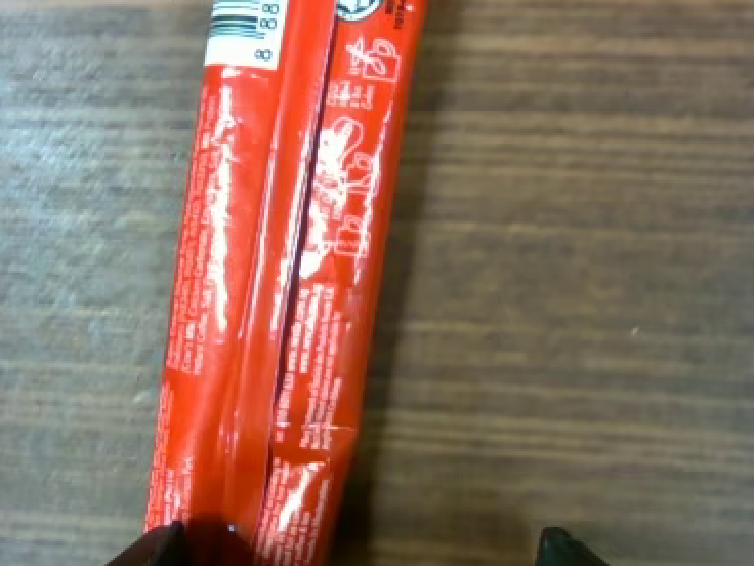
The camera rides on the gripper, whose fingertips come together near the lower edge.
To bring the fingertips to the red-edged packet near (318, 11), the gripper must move 0.005 meters left, 0.071 meters up and 0.022 meters forward.
